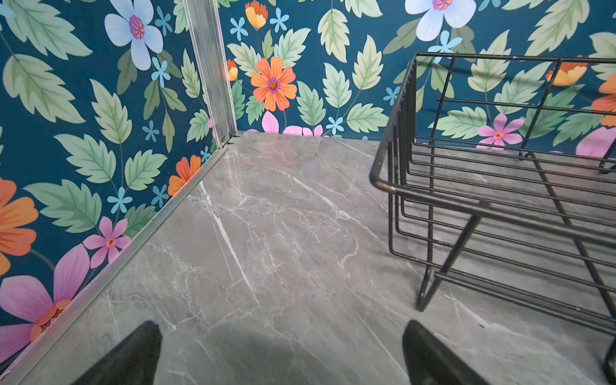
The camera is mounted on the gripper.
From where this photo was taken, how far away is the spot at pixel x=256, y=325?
Approximately 19 centimeters.

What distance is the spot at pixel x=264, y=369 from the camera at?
Depth: 17 centimeters.

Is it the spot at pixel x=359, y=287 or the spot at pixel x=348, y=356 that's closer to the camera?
I'd say the spot at pixel x=348, y=356.

